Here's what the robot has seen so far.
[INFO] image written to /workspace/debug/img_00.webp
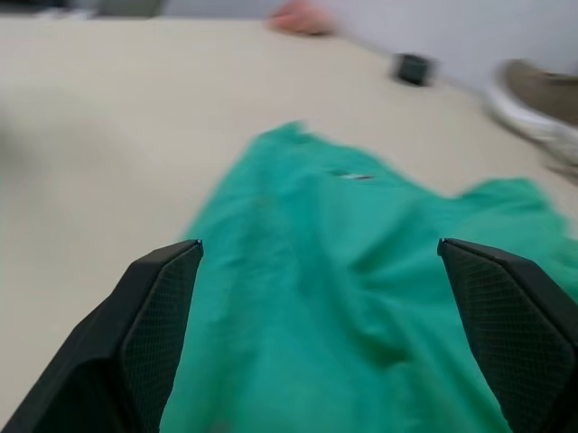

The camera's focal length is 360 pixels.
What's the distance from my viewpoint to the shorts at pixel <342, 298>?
7.6 inches

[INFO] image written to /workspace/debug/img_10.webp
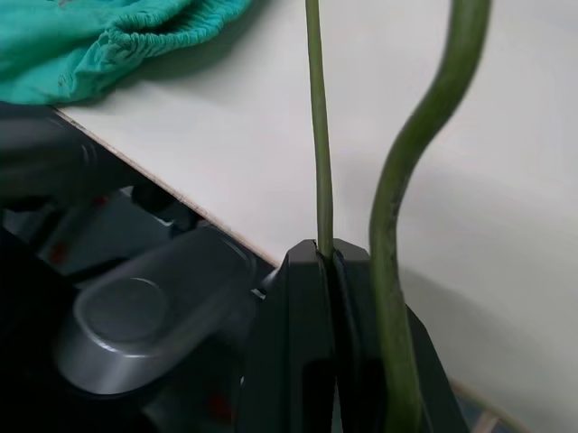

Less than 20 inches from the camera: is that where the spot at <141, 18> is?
Yes

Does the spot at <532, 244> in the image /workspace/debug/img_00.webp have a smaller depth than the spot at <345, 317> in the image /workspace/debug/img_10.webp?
No

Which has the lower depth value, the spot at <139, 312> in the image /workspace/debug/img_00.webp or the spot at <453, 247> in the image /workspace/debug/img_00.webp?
The spot at <139, 312> in the image /workspace/debug/img_00.webp

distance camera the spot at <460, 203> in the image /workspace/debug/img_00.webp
11.8 inches

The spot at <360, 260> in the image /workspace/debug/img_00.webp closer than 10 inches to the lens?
Yes

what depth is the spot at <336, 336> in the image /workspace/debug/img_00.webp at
7.0 inches

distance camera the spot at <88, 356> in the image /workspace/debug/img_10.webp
9.9 inches

